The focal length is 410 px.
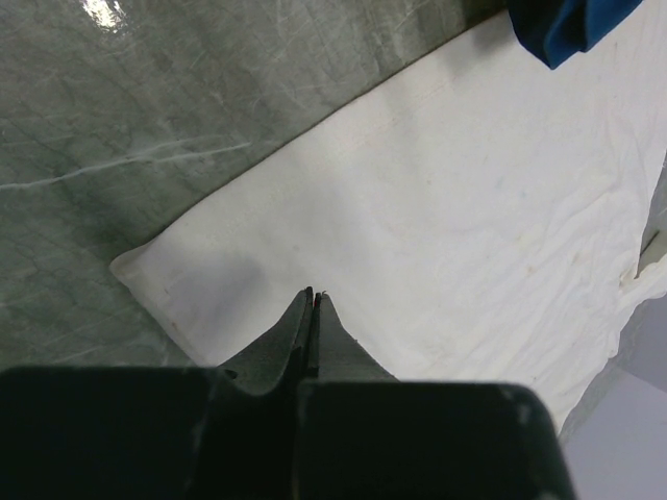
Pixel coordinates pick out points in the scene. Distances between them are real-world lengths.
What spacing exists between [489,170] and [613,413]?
34.24 inches

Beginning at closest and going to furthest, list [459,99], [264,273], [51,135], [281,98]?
[51,135]
[281,98]
[264,273]
[459,99]

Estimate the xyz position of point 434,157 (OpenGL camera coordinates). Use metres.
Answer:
(0.056, 0.052, -0.225)

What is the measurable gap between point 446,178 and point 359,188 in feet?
0.217

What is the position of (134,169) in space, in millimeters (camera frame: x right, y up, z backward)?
(-67, 28, -138)

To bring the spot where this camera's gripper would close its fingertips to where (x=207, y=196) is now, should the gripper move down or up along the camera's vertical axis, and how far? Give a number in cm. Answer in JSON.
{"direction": "up", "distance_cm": 3.9}

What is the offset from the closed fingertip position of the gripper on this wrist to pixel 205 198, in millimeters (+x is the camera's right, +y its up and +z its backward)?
(-43, 39, -7)

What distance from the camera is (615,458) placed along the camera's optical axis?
2.629 ft

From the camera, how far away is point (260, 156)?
0.538 ft

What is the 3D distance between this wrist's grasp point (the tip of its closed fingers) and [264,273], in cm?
4.7

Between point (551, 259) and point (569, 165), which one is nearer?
point (569, 165)

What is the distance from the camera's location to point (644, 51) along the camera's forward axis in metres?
0.320

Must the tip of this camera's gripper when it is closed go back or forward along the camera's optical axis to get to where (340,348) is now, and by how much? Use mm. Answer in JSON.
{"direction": "back", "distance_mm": 58}

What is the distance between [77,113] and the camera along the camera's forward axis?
0.402ft

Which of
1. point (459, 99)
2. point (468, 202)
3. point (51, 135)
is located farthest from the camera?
point (468, 202)

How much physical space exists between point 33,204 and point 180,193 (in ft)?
0.148

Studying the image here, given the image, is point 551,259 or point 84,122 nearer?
point 84,122

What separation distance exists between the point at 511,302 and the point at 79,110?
0.347 meters

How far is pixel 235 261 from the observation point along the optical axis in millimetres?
176

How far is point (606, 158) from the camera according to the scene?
0.358 meters

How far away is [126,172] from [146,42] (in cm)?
4.2

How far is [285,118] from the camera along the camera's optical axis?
16.3 centimetres

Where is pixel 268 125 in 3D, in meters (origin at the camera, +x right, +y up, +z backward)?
(-0.025, 0.050, -0.160)

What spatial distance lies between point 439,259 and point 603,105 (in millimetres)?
192

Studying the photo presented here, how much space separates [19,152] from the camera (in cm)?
11.8

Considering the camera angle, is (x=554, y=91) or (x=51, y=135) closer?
(x=51, y=135)

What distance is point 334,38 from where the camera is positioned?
0.530 feet
